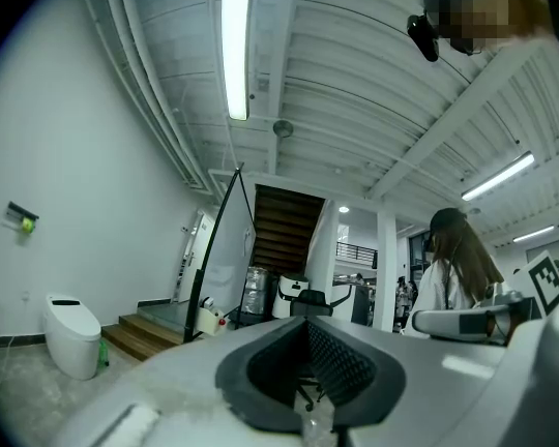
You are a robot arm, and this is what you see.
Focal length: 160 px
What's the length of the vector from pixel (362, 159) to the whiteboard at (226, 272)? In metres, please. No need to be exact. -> 2.1m
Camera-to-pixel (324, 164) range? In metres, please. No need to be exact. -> 2.1m
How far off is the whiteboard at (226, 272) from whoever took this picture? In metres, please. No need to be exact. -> 1.0m
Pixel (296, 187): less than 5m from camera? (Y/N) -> Y
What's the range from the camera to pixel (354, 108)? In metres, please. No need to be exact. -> 1.3m
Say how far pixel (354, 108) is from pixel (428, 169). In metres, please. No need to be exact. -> 1.3m
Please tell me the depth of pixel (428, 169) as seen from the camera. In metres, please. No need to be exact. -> 1.5m
